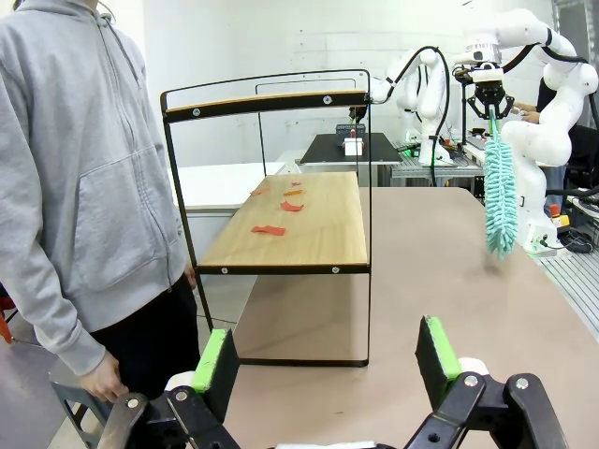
i need the depth for point [506, 318]
In inches, please. A rough figure will do.
Relative to the camera, point [506, 318] sits at a depth of 19 inches.
How far away from the viewer does point [264, 252] sit? In inches, please. A rough figure will do.
The z-distance from the camera to point [264, 252] is 16 inches.
depth from camera for point [312, 65]
In inches, please. A rough figure will do.
Looking through the camera, point [312, 65] is about 129 inches away.
